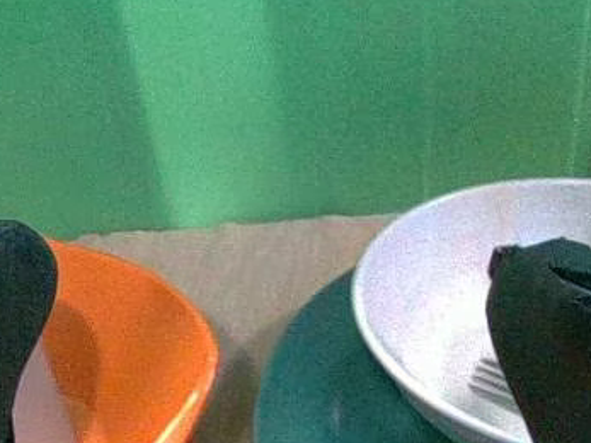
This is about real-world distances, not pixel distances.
Measured point to point, the spot at pixel 143,43 and the spot at pixel 528,82 are 21 centimetres apart.
The distance separating the spot at pixel 537,229 and the spot at pixel 590,113 is roughly 12 centimetres.
The range offset of the spot at pixel 143,43 beyond the spot at pixel 7,302 is 30 centimetres.
